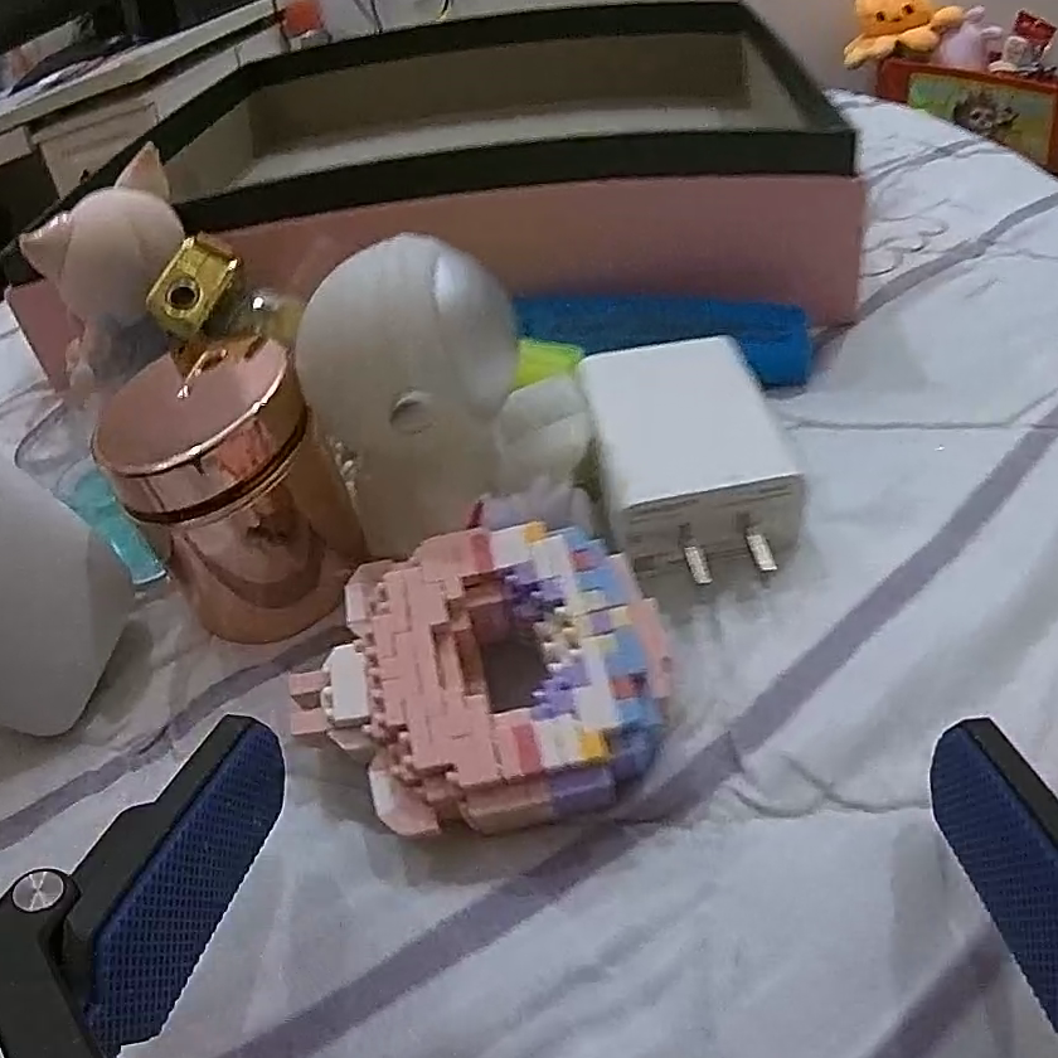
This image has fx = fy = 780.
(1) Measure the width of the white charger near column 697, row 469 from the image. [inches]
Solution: 1.5 inches
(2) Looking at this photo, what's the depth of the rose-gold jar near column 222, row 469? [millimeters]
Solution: 125 millimeters
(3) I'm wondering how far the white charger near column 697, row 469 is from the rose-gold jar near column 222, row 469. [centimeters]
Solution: 8.8 centimeters
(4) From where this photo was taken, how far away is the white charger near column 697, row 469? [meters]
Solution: 0.148 meters
